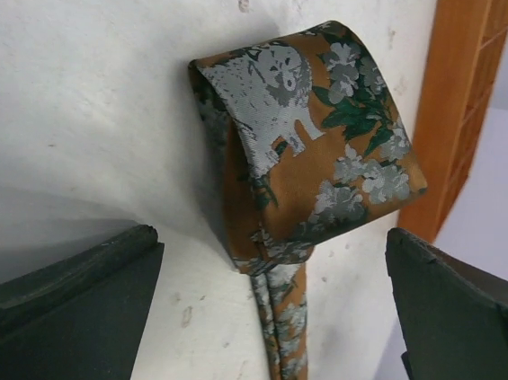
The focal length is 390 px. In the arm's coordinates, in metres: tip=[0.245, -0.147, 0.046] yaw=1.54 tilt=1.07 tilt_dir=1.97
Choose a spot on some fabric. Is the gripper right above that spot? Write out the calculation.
Fabric: at (320, 172)
Where the gripper would land: (269, 233)
Gap right in the picture ≈ 0.018 m
Gap up in the picture ≈ 0.021 m
Picture right, in the arm's axes = (cos(yaw), sin(yaw)) = (cos(1.54), sin(1.54)) = (0.031, 1.000)
Picture up, in the arm's axes = (-sin(yaw), cos(yaw)) = (-1.000, 0.031)
Move = gap right · picture right + gap up · picture up = 0.018 · (0.031, 1.000) + 0.021 · (-1.000, 0.031) = (-0.020, 0.019) m
New position = tip + move = (0.245, -0.147) + (-0.020, 0.019) = (0.225, -0.128) m
Distance to move = √((-0.020)² + 0.019²) = 0.028 m
Lined up (within 0.02 m)? 0.028 ≥ 0.02, so no
